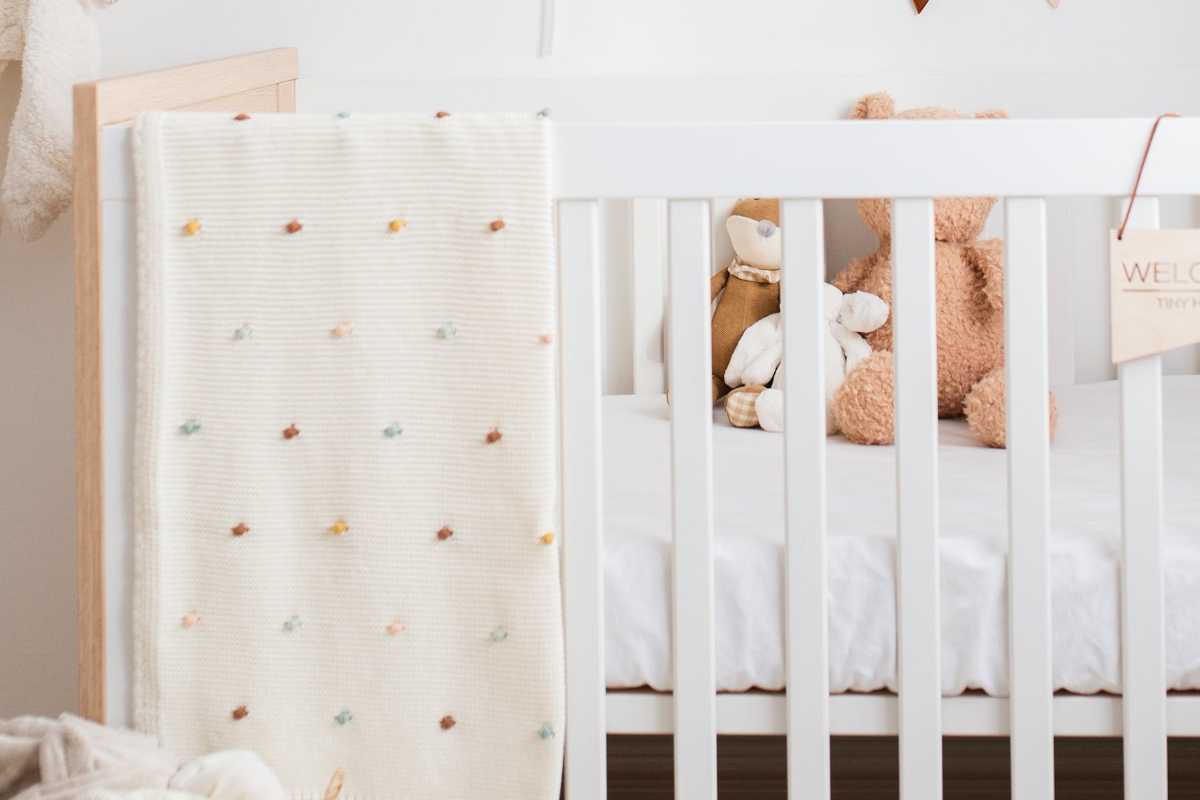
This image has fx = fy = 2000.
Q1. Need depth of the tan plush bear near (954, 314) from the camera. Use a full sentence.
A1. From where the picture was taken, the tan plush bear near (954, 314) is about 71.7 inches away.

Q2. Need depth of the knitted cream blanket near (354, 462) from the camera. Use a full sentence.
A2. From where the picture was taken, the knitted cream blanket near (354, 462) is about 56.1 inches away.

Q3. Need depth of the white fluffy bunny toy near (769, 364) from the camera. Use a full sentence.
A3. From where the picture was taken, the white fluffy bunny toy near (769, 364) is about 73.0 inches away.

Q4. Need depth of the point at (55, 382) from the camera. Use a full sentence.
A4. From where the picture was taken, the point at (55, 382) is about 80.2 inches away.

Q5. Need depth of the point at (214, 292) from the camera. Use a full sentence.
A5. From where the picture was taken, the point at (214, 292) is about 56.0 inches away.

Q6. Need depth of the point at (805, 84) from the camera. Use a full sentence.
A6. From where the picture was taken, the point at (805, 84) is about 77.8 inches away.

